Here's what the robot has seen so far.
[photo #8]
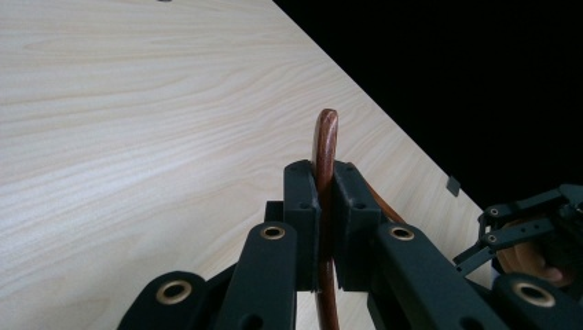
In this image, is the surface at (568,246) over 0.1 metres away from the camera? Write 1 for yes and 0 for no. 1
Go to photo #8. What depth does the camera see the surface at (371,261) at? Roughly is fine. Maybe 0.08 metres.
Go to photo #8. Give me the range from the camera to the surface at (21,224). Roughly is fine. Depth: 0.15 metres.
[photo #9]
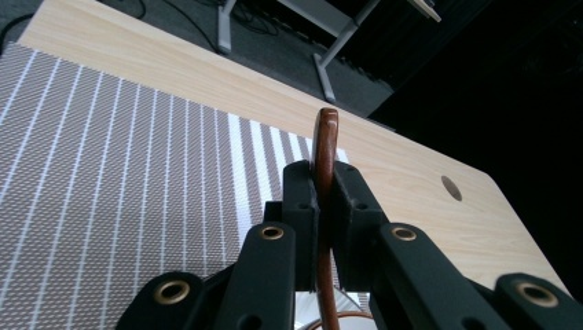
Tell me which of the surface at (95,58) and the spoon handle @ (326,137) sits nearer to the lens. The nearer one is the spoon handle @ (326,137).
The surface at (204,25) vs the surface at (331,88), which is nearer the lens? Looks like the surface at (204,25).
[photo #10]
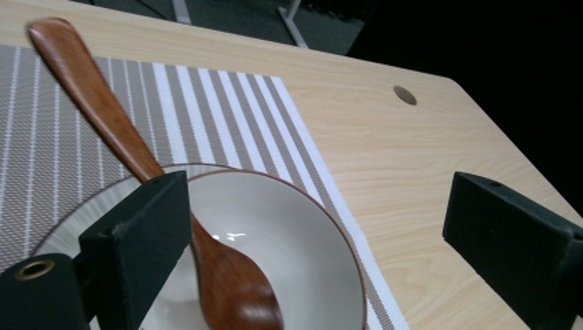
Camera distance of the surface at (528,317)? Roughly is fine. About 0.07 metres from the camera.
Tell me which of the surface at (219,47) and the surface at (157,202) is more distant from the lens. The surface at (219,47) is farther.
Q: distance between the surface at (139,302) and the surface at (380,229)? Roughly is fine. approx 0.26 metres
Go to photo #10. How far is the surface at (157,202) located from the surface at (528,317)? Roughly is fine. My estimate is 0.09 metres.
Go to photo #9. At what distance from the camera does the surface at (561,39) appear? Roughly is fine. Roughly 1.25 metres.
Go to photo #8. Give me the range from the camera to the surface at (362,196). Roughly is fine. About 0.08 metres.
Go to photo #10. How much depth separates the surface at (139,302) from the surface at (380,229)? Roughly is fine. Close to 0.23 metres.
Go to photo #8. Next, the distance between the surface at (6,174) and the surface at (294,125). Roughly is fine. Roughly 0.24 metres in a straight line.
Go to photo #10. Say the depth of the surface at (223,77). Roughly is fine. About 0.33 metres from the camera.
